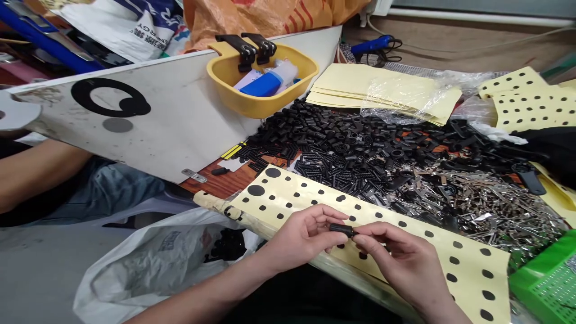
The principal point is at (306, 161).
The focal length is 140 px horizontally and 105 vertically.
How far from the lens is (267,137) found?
41.1 cm

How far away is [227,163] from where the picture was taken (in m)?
0.369

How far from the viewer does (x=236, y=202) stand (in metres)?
0.293

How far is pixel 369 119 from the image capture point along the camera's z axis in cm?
49.5

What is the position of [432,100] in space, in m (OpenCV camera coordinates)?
(0.365, -0.233, 0.412)

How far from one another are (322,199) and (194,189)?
290 mm

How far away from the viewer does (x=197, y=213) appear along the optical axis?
16.58 inches

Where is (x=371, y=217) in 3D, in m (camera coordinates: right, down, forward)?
(0.130, 0.150, 0.284)

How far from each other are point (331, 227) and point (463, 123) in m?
0.632

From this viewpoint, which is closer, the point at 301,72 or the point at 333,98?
the point at 301,72

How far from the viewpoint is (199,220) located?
16.82 inches

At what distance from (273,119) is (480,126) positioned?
659mm

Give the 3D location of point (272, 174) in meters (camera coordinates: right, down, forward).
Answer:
(-0.080, 0.044, 0.337)

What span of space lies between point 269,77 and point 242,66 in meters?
0.085

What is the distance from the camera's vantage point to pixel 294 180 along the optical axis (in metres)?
0.327

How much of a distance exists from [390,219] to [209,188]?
39.3 cm

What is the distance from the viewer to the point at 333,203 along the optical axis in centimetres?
30.0

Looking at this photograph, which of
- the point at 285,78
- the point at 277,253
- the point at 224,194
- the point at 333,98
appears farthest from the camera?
the point at 333,98

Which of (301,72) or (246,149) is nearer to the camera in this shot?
(301,72)

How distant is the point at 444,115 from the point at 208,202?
0.716 metres

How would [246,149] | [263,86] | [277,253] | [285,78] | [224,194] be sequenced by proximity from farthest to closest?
[246,149] > [224,194] > [285,78] > [263,86] > [277,253]

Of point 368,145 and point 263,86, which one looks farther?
point 368,145

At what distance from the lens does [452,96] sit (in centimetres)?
42.6
